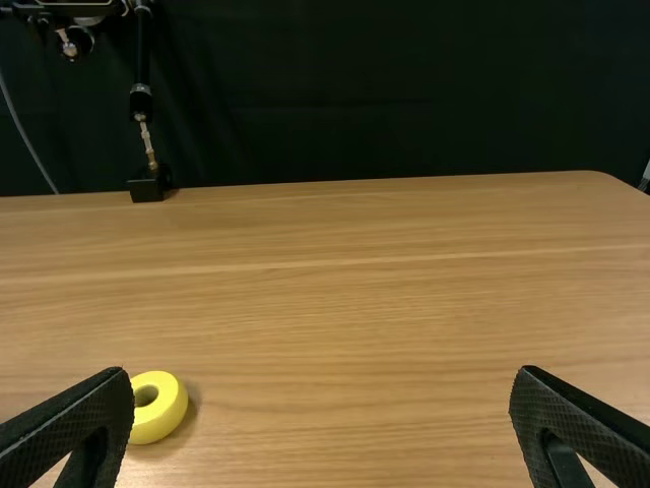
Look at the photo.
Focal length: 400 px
[INFO] measured depth of the spot at pixel (34, 337): 0.339 m
[INFO] camera range to the spot at pixel (380, 167): 0.728 m
[INFO] Euclidean distance the spot at pixel (34, 337) to the spot at pixel (452, 435): 0.347 m
[INFO] the spot at pixel (498, 419) distance from the spot at pixel (248, 76): 0.599 m
[INFO] range to the spot at pixel (248, 76): 0.645 m
[INFO] the spot at pixel (452, 435) z distance from camera: 0.247 m
